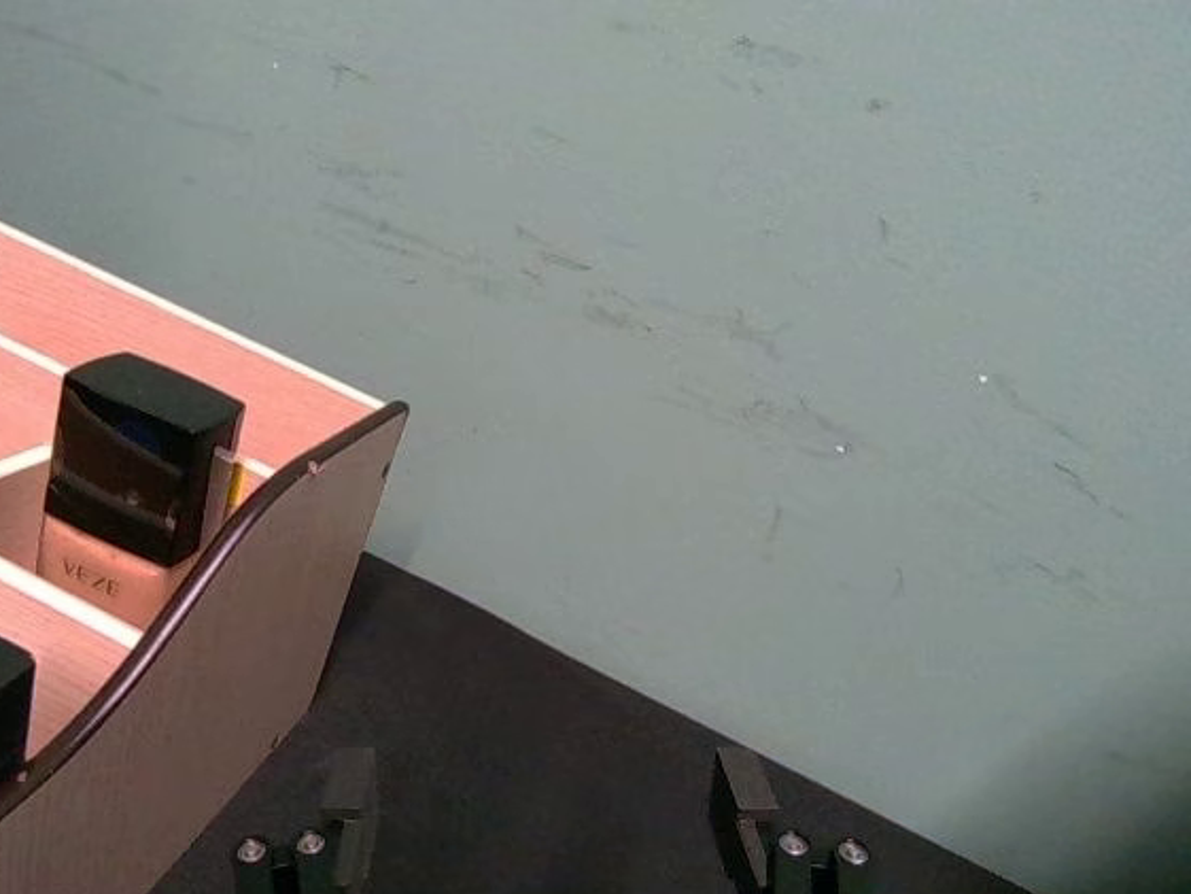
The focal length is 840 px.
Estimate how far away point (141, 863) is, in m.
0.229
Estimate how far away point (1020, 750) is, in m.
0.400
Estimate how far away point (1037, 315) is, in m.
0.335
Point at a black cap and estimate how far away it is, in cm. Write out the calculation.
Position in the image: (141, 430)
Endpoints: (121, 546), (159, 366)
Span in the image = √((159 - 121)² + (546 - 366)²) = 184 px
True span ≈ 4.7 cm
Distance = focal length · true span / span in the image = 840 · 4.7 / 184 = 21.5 cm
